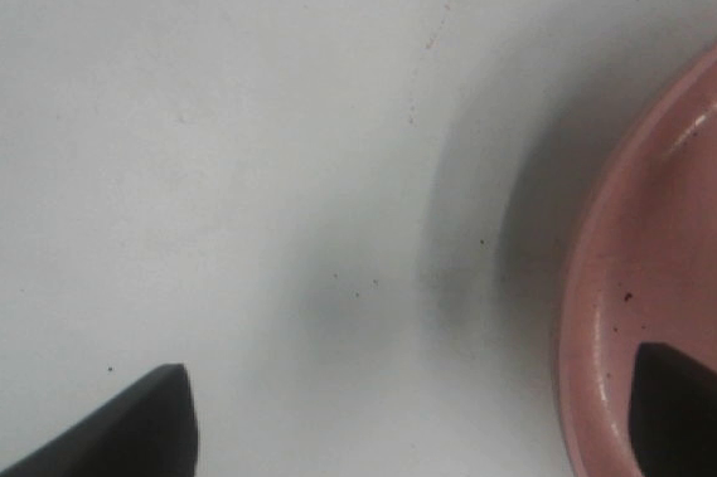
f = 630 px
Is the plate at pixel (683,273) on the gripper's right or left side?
right
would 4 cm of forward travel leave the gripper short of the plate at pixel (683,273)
yes
